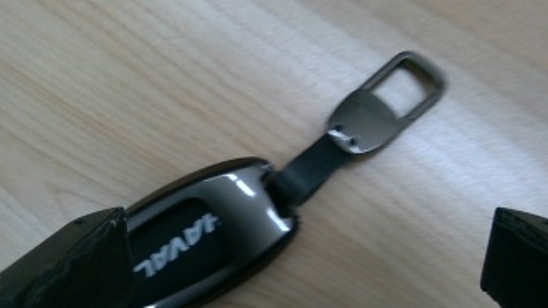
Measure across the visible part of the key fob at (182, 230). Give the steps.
Actual span ≈ 4.2 cm
Edge pixels: (162, 190), (216, 298)
Apparent span = √((216 − 162)² + (298 − 190)²) = 121 px
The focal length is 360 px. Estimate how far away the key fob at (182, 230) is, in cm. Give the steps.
Distance from the camera = focal length × actual span ÷ apparent span = 360 × 4.2 ÷ 121 = 12.5 cm
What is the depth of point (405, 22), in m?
0.127
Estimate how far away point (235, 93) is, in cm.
13.4
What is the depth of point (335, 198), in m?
0.131
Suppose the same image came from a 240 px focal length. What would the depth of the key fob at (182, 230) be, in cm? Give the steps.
Distance from the camera = focal length × actual span ÷ apparent span = 240 × 4.2 ÷ 121 = 8.3 cm
